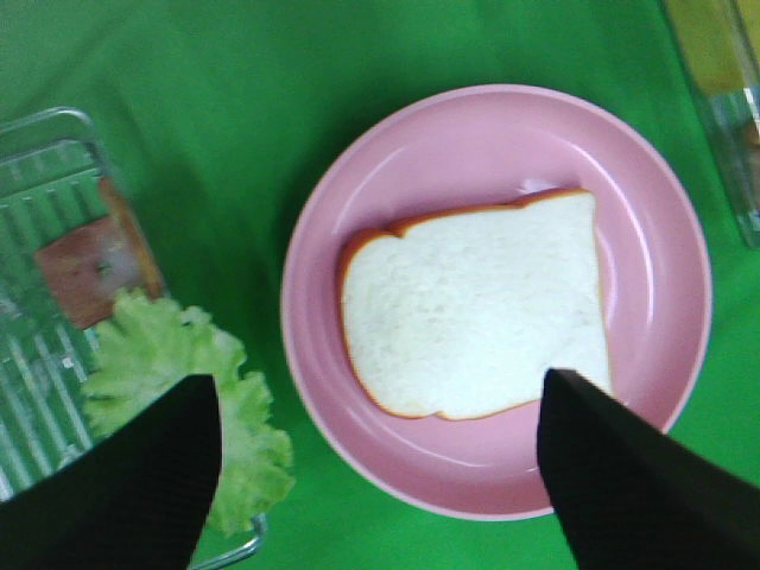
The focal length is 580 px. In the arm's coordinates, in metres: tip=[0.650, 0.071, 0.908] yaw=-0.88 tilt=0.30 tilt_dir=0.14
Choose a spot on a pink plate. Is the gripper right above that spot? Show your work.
Pink plate: pixel (463, 147)
Spot straight below the gripper: (316, 288)
Error right in the image ~ 0.072 m
Error up in the image ~ 0.068 m
Image right, in the arm's axes = (cos(yaw), sin(yaw)) = (cos(-0.88), sin(-0.88)) = (0.637, -0.771)
Image up, in the arm's axes = (-sin(yaw), cos(yaw)) = (0.771, 0.637)
Move = error right * image right + error up * image up = 0.072 * (0.637, -0.771) + 0.068 * (0.771, 0.637) = (0.098, -0.012) m
New position = tip + move = (0.650, 0.071) + (0.098, -0.012) = (0.748, 0.059) m
Length of the move = sqrt(0.098**2 + (-0.012)**2) = 0.099 m
Lined up (within 0.02 m)? 0.099 >= 0.02, so no
